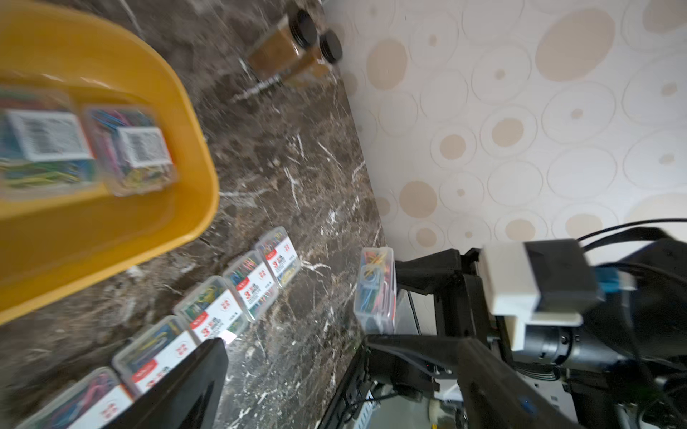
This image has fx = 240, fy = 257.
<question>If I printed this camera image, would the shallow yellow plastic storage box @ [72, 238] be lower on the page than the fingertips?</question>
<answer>No.</answer>
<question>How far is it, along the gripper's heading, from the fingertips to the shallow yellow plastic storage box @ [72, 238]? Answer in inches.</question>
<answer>The shallow yellow plastic storage box @ [72, 238]: 4 inches.</answer>
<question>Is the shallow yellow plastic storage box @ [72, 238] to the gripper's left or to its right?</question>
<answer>Left, no doubt.</answer>
